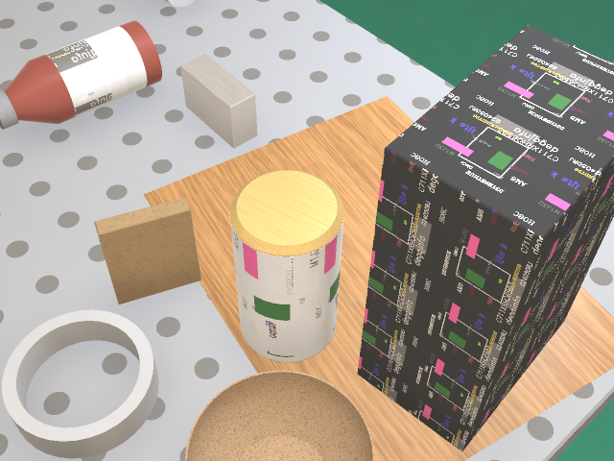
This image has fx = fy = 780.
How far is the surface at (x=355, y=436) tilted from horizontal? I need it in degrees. 63°
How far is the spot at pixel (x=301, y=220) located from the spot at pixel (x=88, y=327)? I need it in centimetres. 17.6 centimeters
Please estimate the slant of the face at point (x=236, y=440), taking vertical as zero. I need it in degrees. 51°
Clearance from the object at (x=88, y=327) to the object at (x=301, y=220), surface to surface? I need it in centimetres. 6.1 centimeters
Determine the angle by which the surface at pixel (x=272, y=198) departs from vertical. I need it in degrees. 90°
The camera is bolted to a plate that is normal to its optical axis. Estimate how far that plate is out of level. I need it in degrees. 40°
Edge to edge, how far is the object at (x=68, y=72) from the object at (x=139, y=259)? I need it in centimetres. 17.5 centimeters
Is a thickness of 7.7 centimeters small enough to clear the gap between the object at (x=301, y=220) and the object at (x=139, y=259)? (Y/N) N
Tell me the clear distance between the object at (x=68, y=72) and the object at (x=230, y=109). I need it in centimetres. 2.7 centimeters
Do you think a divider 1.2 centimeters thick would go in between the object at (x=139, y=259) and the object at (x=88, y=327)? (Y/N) Y
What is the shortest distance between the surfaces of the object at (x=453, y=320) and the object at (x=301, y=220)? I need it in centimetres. 2.8 centimeters
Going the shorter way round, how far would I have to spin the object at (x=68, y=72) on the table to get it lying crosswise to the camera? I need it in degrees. 36°
